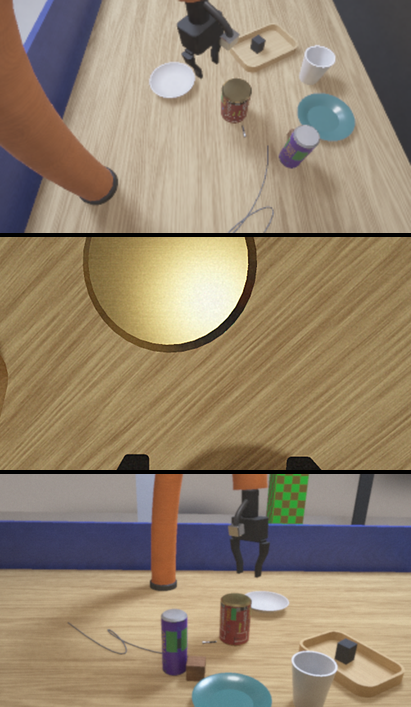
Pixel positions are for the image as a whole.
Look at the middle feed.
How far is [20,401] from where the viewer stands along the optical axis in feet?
0.88

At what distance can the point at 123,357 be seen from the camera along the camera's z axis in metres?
0.26

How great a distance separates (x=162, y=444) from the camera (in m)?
0.27

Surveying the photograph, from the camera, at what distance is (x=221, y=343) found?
0.837 feet

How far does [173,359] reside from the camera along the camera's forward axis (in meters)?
0.26

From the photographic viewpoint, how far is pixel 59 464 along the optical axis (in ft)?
0.90

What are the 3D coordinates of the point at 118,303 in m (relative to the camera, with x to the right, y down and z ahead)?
(-0.037, -0.021, 0.144)

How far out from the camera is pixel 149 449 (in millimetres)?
268

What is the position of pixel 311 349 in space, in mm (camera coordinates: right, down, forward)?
(76, -2, 253)

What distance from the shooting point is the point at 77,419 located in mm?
267
